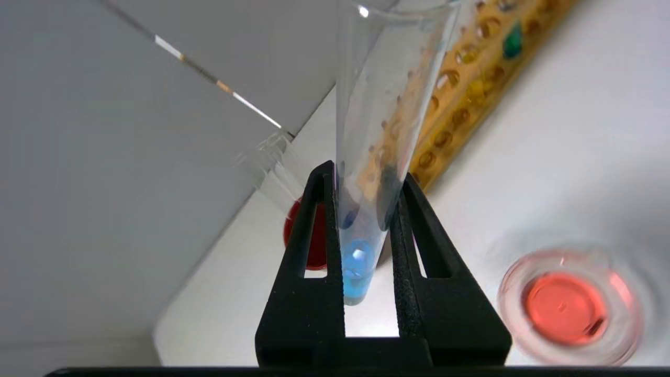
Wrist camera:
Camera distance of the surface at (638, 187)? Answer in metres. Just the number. 0.282
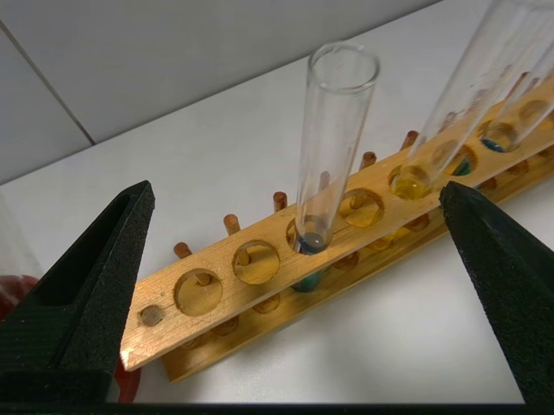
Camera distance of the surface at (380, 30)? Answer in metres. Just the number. 0.382
